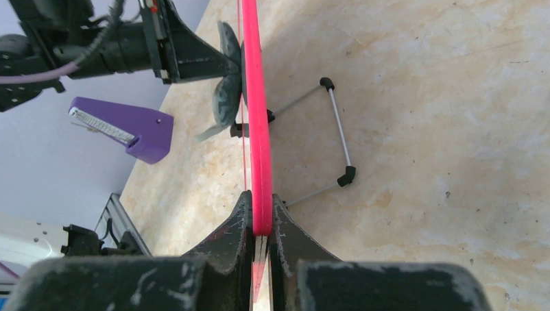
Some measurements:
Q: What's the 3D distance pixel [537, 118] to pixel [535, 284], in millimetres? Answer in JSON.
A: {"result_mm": 126}
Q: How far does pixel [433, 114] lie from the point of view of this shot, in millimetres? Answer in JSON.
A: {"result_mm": 290}
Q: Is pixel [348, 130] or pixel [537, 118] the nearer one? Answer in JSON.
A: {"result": "pixel [537, 118]"}
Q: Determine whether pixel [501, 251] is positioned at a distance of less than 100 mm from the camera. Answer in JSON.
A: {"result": false}
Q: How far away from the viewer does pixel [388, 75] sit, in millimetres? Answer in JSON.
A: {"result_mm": 341}
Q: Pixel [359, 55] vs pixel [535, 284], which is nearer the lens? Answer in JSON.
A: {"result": "pixel [535, 284]"}
